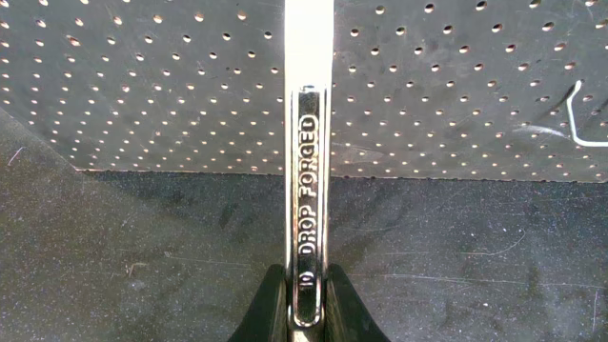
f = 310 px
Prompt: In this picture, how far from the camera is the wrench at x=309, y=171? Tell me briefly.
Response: 7.8 centimeters or so.

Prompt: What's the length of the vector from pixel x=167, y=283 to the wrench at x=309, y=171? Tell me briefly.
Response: About 25.6 centimeters.

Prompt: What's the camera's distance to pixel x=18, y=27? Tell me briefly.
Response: It's about 19.7 centimeters away.

